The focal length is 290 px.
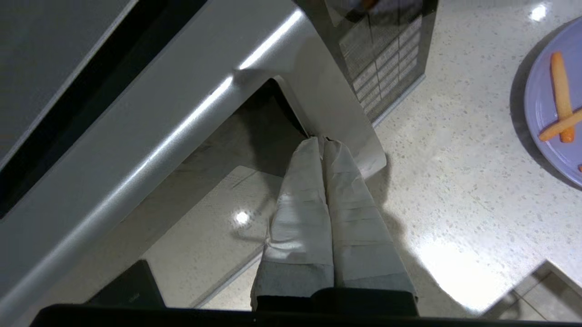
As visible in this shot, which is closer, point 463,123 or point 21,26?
point 21,26

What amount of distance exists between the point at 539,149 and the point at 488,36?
13.9cm

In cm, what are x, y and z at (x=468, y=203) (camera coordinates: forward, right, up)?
(30.7, 18.7, -4.1)

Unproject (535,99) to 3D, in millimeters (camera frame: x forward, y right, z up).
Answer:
(293, 247, 66)

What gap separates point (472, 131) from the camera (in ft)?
1.039

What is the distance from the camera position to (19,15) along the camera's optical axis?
11.1 cm

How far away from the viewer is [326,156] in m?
0.111

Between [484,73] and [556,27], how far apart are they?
0.267 feet

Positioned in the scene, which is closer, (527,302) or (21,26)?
(21,26)

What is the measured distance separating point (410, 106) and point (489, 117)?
0.082m

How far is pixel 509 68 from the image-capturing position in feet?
1.034

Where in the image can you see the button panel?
(387, 53)

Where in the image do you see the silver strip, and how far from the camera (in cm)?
[339,114], 13.1 cm

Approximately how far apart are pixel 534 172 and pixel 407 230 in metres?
0.137

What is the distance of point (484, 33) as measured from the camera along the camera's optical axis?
12.96 inches

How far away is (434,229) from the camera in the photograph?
31.3 cm

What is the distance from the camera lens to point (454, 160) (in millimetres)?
318

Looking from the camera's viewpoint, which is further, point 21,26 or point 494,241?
point 494,241

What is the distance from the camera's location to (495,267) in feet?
0.949
